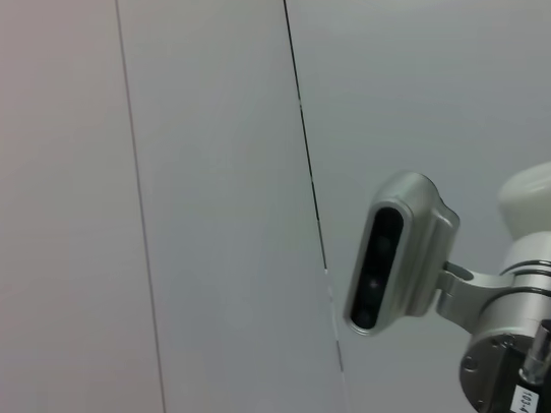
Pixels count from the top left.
### Tell me the distance from the viewpoint to point (137, 122). Give it in centimetres.
57.3 centimetres

### Point (123, 151) and point (550, 0): distance? Give it in centimetres.
57.8 centimetres

### What's the camera depth reading for point (550, 0)? Give it in centimetres.
79.4 centimetres

### How far does the camera sit from point (49, 274)? Give it in centimetres.
45.2 centimetres

### Can you tell how far point (123, 151) is from the camera? Give it in centimetres.
54.9 centimetres

